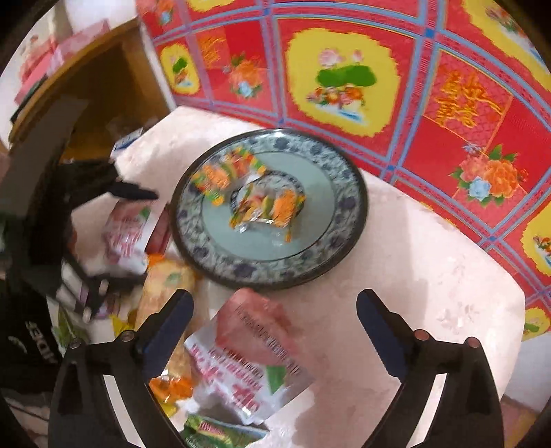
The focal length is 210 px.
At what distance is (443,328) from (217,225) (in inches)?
8.37

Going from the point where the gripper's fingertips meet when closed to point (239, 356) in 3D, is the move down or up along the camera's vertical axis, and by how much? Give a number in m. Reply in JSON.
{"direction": "down", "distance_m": 0.030}

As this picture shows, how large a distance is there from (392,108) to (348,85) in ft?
0.148

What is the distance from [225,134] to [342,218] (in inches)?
7.53

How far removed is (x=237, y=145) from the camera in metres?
0.220

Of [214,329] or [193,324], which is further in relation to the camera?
[193,324]

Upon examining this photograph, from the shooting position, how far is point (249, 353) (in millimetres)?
98

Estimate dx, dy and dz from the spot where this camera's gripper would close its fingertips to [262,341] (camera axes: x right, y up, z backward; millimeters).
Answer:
(-8, -22, 27)

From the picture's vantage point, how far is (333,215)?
0.567ft

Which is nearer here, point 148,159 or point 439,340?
point 439,340

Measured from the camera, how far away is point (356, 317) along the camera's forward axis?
0.136 metres

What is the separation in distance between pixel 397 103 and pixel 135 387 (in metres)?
0.236

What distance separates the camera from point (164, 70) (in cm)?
28.6

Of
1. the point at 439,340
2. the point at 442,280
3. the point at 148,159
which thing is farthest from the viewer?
the point at 148,159

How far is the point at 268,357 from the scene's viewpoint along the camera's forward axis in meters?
0.096

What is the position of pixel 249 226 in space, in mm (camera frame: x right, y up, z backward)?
(-22, 4, -177)

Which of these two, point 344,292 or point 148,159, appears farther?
point 148,159

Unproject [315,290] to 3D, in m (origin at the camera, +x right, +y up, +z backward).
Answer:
(0.029, -0.044, -0.150)

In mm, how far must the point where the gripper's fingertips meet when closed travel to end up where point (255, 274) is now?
27

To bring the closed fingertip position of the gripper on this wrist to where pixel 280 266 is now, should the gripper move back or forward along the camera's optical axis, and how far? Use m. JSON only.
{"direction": "forward", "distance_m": 0.024}

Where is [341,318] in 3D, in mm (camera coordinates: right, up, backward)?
(46, -63, -137)

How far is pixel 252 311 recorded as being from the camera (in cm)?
11.3

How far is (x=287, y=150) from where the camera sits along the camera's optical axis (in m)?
0.217

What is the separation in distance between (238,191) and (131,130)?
0.647 meters

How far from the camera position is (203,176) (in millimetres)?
190

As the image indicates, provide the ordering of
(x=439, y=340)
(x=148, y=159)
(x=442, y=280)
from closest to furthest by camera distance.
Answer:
(x=439, y=340) → (x=442, y=280) → (x=148, y=159)

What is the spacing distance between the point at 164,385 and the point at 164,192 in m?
0.196
